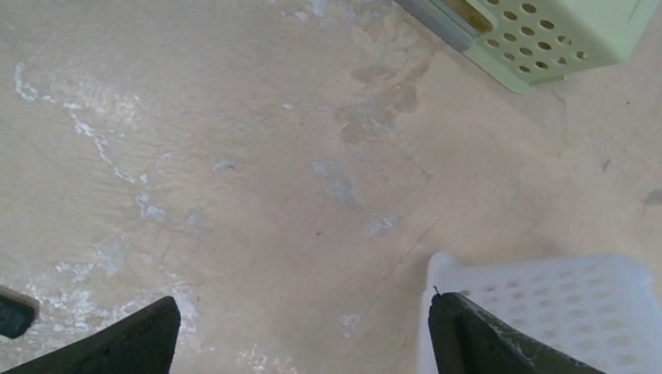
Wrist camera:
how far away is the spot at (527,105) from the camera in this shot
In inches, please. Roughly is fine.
14
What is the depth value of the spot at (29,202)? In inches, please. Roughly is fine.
10
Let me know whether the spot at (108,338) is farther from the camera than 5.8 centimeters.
yes
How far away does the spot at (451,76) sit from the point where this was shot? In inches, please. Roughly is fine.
13
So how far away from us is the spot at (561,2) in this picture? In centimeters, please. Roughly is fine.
25
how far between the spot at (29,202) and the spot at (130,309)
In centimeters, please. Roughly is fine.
8
